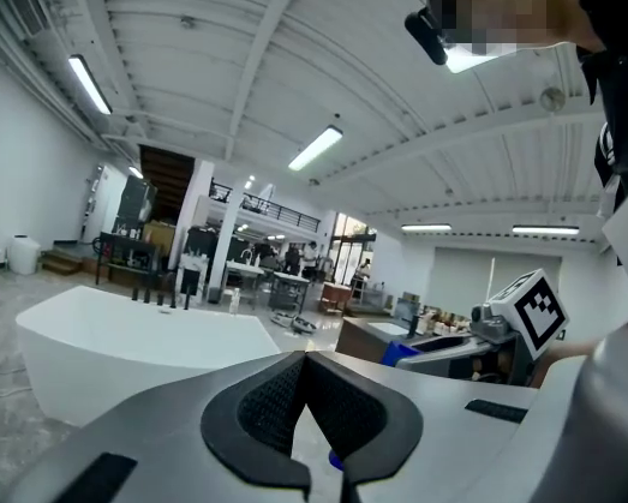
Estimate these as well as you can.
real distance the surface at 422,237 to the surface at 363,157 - 3.32 m
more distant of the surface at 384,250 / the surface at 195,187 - The surface at 384,250
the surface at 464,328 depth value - 3.68 m
